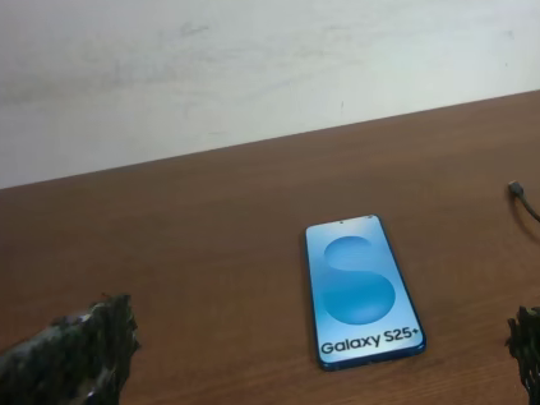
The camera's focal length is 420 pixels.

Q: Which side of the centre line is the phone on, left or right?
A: right
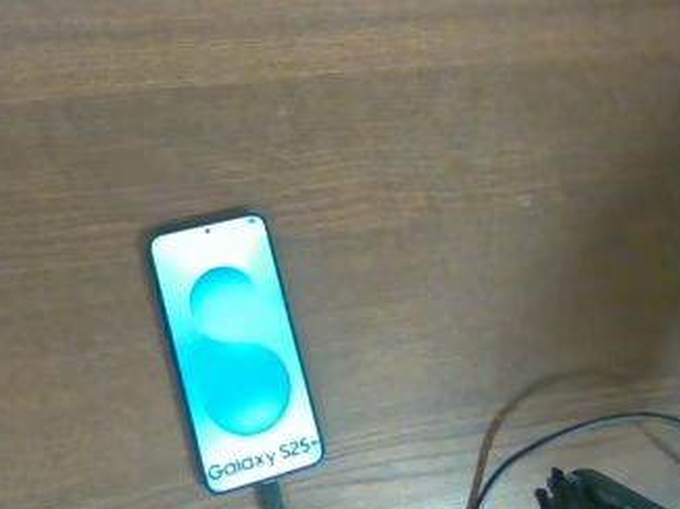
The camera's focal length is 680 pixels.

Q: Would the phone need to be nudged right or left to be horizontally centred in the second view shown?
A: right
